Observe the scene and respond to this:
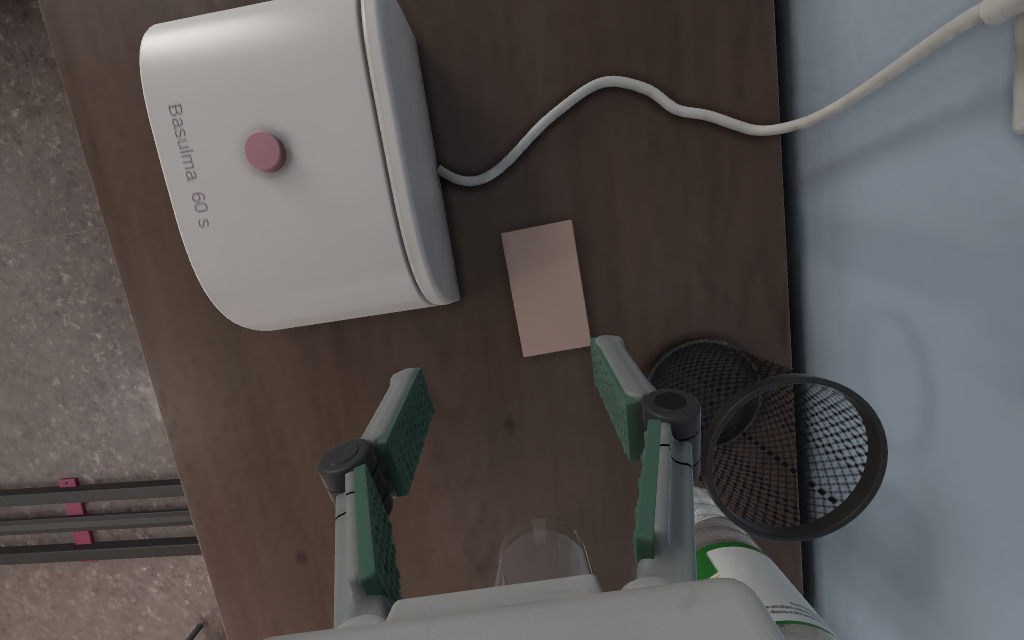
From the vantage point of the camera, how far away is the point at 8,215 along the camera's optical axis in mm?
1116

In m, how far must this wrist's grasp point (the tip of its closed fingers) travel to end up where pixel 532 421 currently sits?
0.12

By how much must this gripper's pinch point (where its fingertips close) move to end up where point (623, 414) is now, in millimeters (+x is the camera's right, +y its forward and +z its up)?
(37, -39, -2)

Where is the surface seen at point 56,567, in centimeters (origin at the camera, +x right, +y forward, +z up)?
(-163.5, 128.9, -88.9)

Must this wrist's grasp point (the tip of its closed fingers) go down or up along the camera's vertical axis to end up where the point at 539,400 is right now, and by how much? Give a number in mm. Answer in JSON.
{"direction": "down", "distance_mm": 31}

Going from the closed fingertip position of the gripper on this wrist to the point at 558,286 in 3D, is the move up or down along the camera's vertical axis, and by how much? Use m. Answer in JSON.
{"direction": "up", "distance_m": 0.052}

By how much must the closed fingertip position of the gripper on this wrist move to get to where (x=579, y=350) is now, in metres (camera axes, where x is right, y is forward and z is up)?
(0.050, 0.106, 0.006)

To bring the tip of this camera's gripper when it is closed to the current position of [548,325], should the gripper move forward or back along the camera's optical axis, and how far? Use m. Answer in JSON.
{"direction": "forward", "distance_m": 0.101}

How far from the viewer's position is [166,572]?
1.28m

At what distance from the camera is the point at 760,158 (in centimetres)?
24.0

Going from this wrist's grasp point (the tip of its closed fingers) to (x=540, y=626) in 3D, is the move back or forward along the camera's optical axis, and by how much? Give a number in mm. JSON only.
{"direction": "back", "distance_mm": 107}

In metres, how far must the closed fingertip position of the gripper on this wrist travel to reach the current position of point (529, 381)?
0.11

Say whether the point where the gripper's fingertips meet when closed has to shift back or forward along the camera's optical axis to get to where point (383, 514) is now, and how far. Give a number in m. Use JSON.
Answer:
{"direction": "back", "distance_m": 0.052}

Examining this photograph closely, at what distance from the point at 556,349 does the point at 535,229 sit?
0.282ft

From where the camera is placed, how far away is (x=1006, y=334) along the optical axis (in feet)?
0.49

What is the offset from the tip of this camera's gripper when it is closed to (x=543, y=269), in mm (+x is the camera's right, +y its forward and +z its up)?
(23, 96, 64)

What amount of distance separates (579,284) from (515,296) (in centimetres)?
4.6

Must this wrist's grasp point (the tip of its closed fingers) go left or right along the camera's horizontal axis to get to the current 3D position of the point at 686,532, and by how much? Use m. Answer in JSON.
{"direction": "right", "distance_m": 0.039}

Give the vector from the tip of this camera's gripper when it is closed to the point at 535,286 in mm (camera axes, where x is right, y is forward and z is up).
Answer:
(18, 98, 52)
